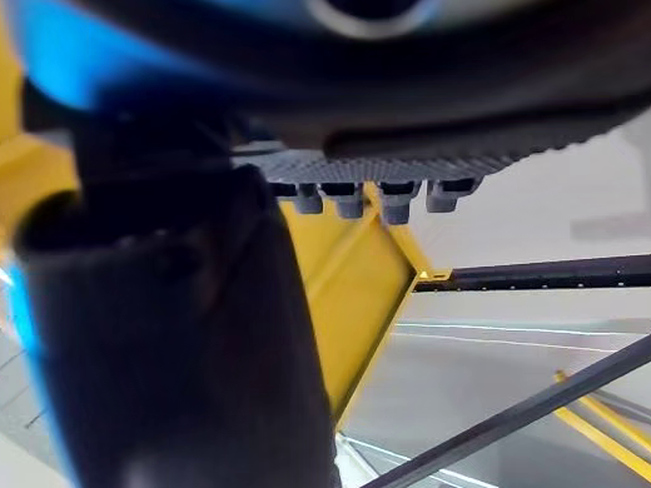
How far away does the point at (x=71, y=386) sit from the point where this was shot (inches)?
2.0 inches
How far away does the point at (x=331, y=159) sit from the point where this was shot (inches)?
2.7 inches
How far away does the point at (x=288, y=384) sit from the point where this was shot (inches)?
2.5 inches
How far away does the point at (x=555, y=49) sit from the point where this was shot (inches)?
1.9 inches
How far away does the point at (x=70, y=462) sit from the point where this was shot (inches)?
2.1 inches
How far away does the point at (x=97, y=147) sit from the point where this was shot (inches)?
2.4 inches
